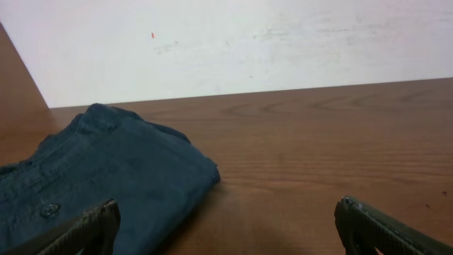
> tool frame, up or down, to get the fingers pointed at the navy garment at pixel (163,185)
down
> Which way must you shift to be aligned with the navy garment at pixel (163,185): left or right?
left
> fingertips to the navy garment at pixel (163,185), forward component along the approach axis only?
4.6 inches
